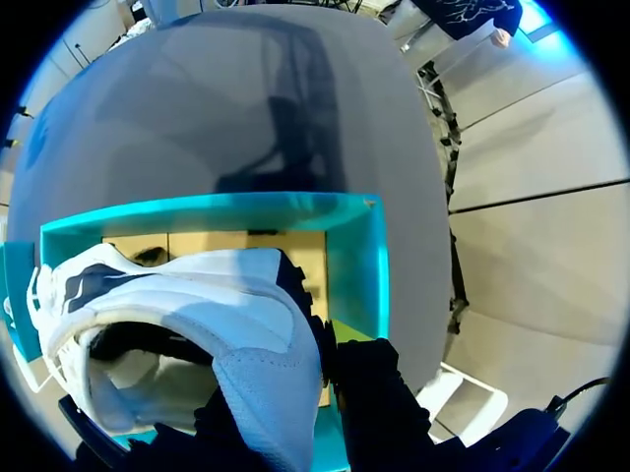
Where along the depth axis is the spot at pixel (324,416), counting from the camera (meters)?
0.236
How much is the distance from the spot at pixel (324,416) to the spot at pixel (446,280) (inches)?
12.2
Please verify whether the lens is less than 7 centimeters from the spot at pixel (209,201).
No.
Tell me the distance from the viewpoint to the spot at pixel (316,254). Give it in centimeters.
26.5
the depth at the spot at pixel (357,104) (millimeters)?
297
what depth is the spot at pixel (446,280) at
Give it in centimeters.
31.6
